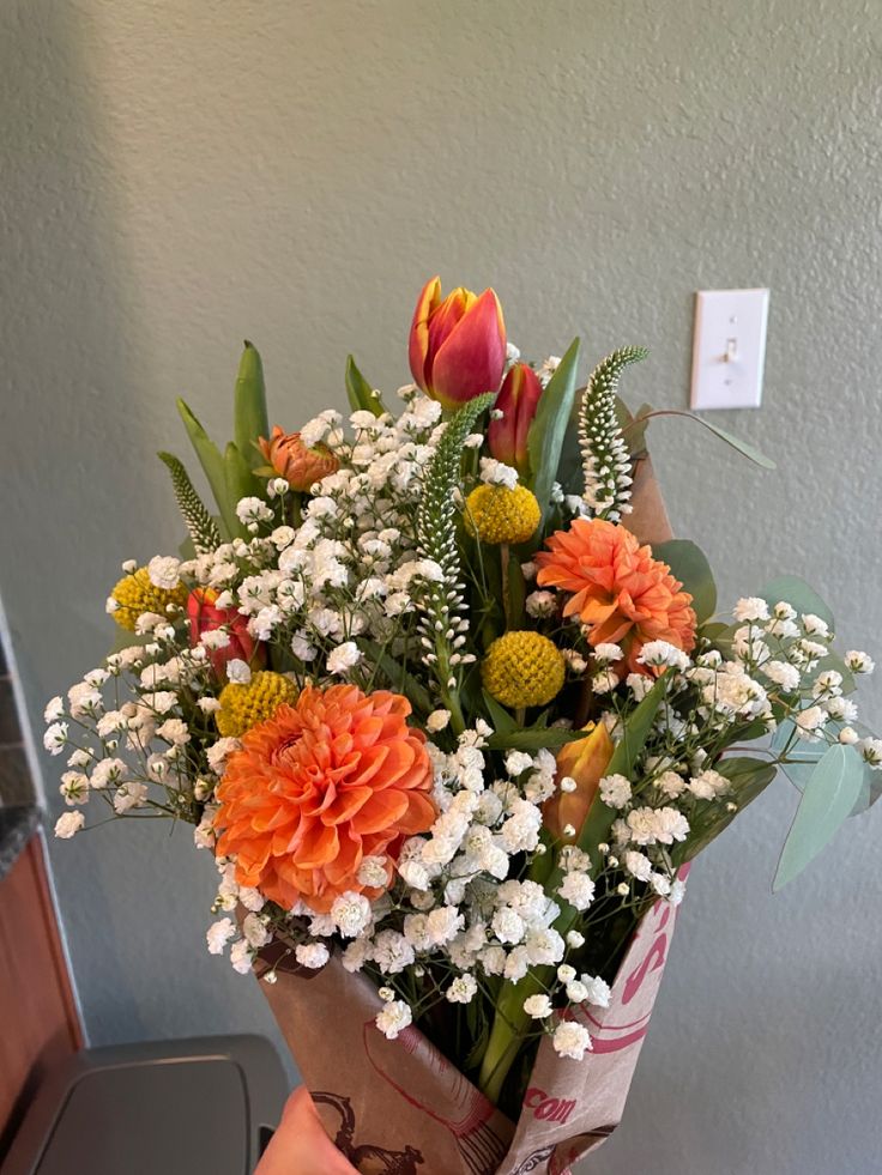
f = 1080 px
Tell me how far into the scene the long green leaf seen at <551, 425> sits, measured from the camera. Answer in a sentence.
The long green leaf seen at <551, 425> lies at roughly 64.1 cm from the camera.
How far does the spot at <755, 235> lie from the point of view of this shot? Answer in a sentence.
The range from the camera to the spot at <755, 235> is 95.8 cm.
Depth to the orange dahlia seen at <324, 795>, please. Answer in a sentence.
Measured from the camera, the orange dahlia seen at <324, 795> is 53.1 cm away.
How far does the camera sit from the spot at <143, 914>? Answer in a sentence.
The spot at <143, 914> lies at roughly 113.7 cm from the camera.
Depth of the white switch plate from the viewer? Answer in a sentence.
The distance between the camera and the white switch plate comes out to 98.2 cm.
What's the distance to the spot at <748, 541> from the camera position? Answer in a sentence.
The z-distance from the camera to the spot at <748, 541> is 104.7 cm.
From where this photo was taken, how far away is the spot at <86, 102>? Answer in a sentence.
From where the picture was taken, the spot at <86, 102> is about 91.8 cm away.
